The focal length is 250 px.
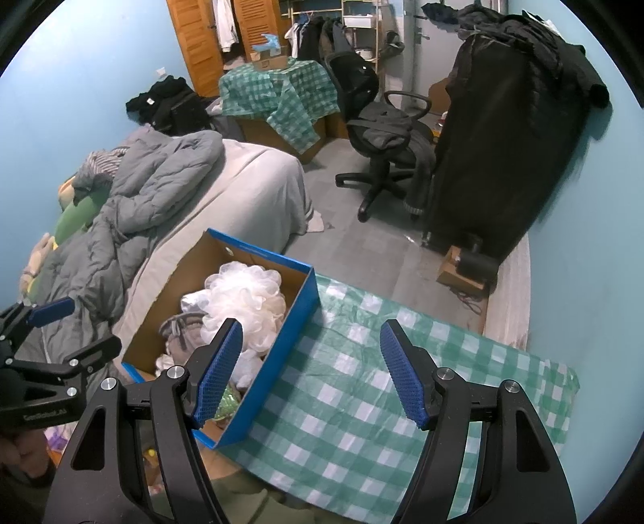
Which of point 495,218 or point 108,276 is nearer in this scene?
point 108,276

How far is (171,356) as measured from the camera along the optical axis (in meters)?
0.35

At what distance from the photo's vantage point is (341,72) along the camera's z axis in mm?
972

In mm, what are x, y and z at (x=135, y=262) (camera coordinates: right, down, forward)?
(-728, 5, 852)

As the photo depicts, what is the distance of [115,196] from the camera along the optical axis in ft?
2.80

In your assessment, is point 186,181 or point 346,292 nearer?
point 346,292

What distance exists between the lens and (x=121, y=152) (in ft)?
3.34

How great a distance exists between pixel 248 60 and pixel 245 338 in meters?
2.55

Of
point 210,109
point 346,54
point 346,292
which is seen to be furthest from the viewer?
point 210,109

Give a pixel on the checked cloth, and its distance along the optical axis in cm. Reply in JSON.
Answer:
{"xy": [362, 403], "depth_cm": 35.4}

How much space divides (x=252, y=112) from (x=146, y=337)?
65.06 inches

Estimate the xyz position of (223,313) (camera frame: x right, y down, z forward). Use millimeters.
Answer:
(-124, 75, 337)

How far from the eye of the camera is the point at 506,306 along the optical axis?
826mm

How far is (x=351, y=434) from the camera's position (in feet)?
1.07

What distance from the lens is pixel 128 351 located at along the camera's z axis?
0.32 meters

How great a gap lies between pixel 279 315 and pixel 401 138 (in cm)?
106.4

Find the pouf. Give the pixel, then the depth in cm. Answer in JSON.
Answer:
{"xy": [241, 294], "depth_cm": 33.3}

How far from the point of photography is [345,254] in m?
1.35

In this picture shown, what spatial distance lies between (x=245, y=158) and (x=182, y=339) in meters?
1.05
